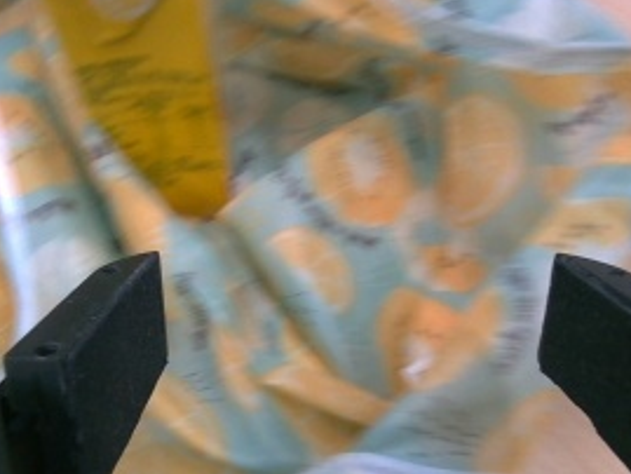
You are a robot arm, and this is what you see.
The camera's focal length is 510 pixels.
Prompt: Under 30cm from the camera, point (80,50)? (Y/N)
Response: Y

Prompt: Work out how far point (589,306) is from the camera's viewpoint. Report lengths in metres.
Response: Close to 0.084m.

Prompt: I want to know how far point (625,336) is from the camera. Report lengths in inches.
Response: 3.0in, roughly.

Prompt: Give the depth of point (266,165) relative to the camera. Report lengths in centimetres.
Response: 22.3cm or so.

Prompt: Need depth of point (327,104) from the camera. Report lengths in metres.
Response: Looks like 0.237m.

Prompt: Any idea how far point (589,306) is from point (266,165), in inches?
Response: About 6.3in, straight-line.

